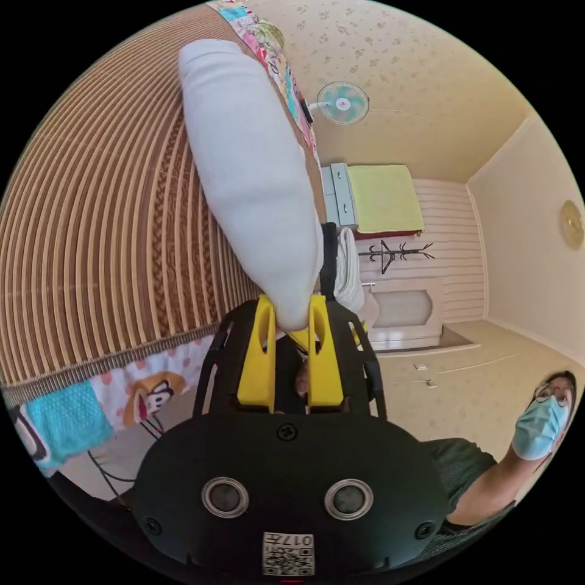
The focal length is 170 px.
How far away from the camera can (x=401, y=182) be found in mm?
1897

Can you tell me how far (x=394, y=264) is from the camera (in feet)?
8.06

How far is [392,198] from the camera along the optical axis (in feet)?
6.48

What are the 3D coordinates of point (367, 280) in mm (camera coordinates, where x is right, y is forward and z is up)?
(1147, 2615, 309)

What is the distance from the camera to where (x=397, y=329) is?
2.63m

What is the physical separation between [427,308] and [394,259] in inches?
41.09

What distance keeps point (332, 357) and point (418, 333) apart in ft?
10.67

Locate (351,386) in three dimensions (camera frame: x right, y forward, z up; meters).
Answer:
(0.024, 0.066, -0.037)

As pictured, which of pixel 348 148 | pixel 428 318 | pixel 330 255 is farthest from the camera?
pixel 428 318

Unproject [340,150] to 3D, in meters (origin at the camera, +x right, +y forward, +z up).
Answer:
(0.588, 1.690, 1.913)

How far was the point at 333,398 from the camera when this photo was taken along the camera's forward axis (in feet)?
0.21

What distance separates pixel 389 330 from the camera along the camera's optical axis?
8.781 feet

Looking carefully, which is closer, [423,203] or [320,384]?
[320,384]

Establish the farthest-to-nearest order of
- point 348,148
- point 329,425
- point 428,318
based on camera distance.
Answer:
point 428,318 → point 348,148 → point 329,425

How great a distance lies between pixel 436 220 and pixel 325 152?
2119mm

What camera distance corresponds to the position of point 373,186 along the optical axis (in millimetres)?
2001

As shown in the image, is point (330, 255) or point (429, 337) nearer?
point (330, 255)

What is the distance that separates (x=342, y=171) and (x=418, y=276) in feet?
6.50

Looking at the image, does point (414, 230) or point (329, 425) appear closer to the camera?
point (329, 425)

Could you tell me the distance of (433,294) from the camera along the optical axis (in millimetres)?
2344

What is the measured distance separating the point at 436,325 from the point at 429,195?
224.7 centimetres

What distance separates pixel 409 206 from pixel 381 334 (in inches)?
82.27
